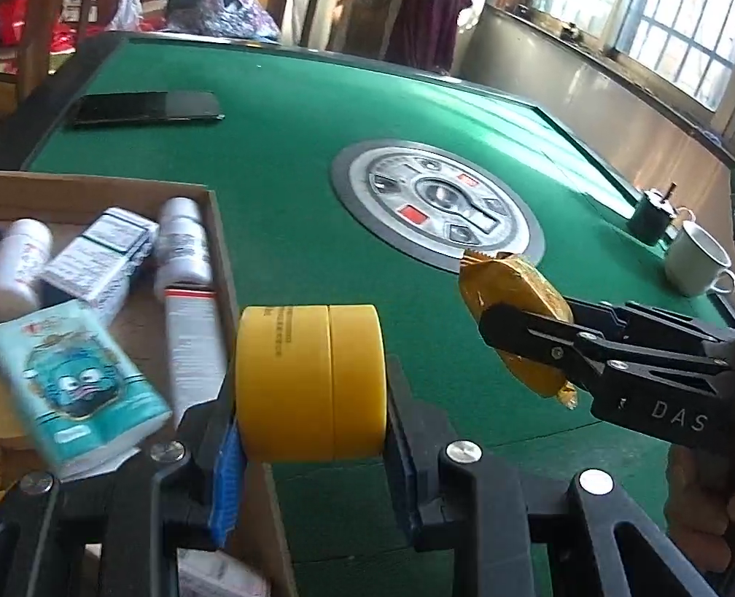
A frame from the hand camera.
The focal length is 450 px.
the cardboard box at <144, 353> distance to camera = 218 millimeters
distance between the yellow tape roll at <310, 383> and the cardboard box at <144, 353> = 165 millimeters
the spot at <652, 392> camera depth = 125 millimeters
distance between the spot at <152, 178> and the spot at <187, 87> = 214 millimeters
